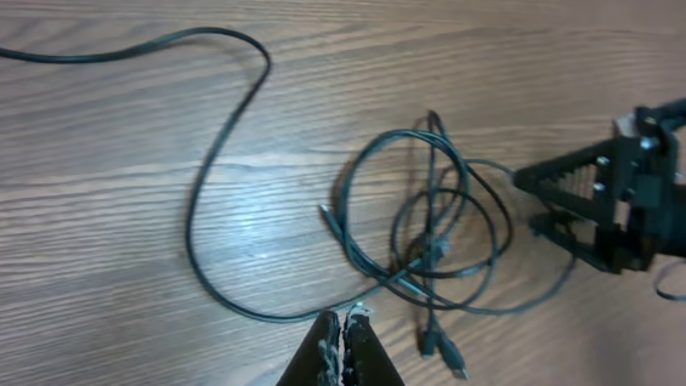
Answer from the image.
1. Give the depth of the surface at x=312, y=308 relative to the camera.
32.5 cm
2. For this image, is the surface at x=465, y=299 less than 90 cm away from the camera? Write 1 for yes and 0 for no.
1
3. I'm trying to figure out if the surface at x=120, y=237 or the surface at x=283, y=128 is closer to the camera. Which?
The surface at x=120, y=237
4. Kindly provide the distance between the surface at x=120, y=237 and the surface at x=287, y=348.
15.0 cm
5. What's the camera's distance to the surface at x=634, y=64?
54.8 cm
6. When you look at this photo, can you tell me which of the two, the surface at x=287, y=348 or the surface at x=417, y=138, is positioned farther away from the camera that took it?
The surface at x=417, y=138
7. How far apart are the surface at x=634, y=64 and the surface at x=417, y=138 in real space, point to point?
39.4 cm
